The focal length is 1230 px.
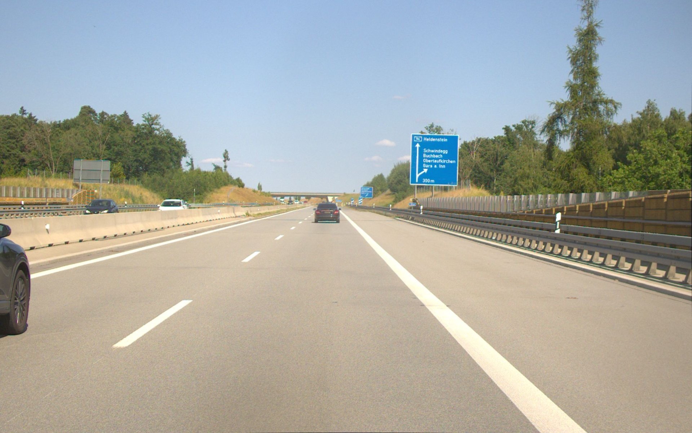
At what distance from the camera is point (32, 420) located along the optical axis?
8.32 meters

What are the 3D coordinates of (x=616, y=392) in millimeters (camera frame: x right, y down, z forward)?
(2165, 1423, 9816)

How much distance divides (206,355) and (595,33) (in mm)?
56778

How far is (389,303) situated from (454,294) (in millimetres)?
1975

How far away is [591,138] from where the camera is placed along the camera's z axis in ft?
214

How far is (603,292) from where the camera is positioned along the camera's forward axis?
20.5 m

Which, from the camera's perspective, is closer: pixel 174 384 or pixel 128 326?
pixel 174 384

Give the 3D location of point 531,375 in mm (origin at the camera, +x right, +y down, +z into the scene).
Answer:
(1637, 1409, 10757)

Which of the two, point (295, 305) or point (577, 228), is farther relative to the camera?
point (577, 228)

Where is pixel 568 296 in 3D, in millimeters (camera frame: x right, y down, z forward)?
(3552, 1324, 19497)

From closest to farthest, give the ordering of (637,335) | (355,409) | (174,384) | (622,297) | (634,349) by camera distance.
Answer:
(355,409) < (174,384) < (634,349) < (637,335) < (622,297)

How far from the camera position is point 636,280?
23.3 m

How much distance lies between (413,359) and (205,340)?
251 centimetres

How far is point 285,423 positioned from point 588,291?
42.5 feet

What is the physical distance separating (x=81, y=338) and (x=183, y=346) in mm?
1277

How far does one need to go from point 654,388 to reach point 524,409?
5.35 ft

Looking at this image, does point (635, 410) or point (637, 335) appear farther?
point (637, 335)

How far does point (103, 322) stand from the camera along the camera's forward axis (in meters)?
14.8

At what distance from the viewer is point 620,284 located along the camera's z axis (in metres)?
22.5

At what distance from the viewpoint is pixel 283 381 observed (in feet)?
33.4

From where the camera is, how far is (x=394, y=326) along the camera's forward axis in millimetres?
14835

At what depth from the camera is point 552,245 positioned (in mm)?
37713

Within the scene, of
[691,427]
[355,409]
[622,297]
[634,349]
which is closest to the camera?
[691,427]
